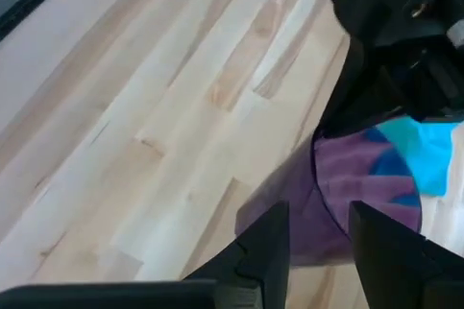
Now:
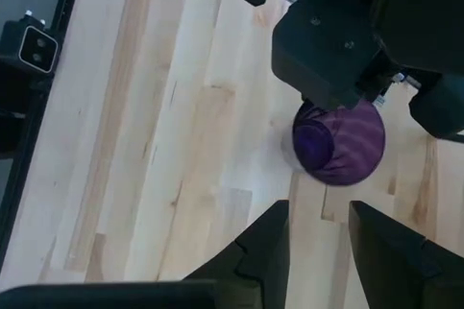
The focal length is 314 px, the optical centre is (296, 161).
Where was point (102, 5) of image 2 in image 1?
[60, 26]
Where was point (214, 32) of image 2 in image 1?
[166, 93]
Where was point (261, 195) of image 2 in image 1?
[155, 266]
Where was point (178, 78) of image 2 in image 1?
[110, 122]
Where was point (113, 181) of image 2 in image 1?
out of view
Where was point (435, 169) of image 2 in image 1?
[331, 285]
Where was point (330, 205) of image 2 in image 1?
hidden
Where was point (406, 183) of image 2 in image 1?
[301, 293]
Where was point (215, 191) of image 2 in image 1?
[101, 251]
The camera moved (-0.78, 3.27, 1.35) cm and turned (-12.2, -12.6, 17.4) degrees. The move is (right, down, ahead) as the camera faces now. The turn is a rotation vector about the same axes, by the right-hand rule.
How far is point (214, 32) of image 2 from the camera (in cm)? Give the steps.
Same point in image 1: (166, 93)
Lens distortion: small
With the camera's turn undone = (166, 93) rotated by (12.2, 12.6, -17.4) degrees = (212, 60)
Disparity in y = 60 - 32 = 28 px
Pixels from centre = 60 - 161 = -101 px
Depth = (focal length * move down - pixels from centre * move ahead) / disparity = (314 * 3.27 - (-101) * 1.35) / 28 = (1026.78 - (-136.35)) / 28 = 1163.13 / 28 = 41.5 cm
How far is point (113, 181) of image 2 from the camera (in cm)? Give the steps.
Same point in image 1: out of view, so can't triangulate
Depth ≈ 38.3 cm
